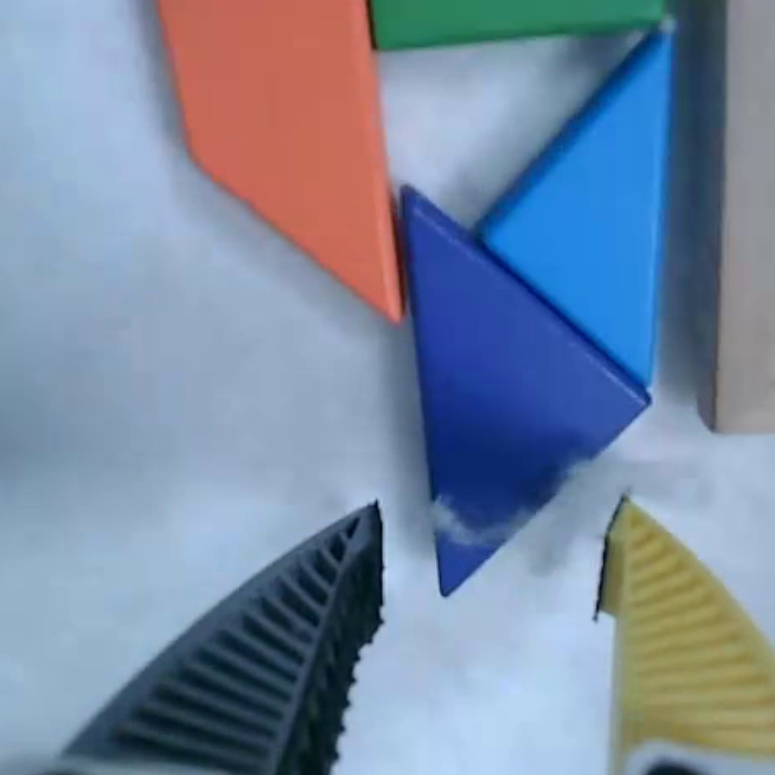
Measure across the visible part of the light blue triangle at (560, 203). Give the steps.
Real size ≈ 2.2 cm
Opposite edges: (501, 200), (661, 209)
Size in the image = √((661 - 501)² + (209 - 200)²) = 160 px
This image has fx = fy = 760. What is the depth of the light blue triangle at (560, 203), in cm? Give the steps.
Depth = focal length × real size / size in the image = 760 × 2.2 / 160 = 10.5 cm
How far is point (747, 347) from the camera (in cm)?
11.1
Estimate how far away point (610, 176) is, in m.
0.103
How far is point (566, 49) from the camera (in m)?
0.105
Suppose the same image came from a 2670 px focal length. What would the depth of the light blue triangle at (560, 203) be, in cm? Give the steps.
Depth = focal length × real size / size in the image = 2670 × 2.2 / 160 = 36.7 cm
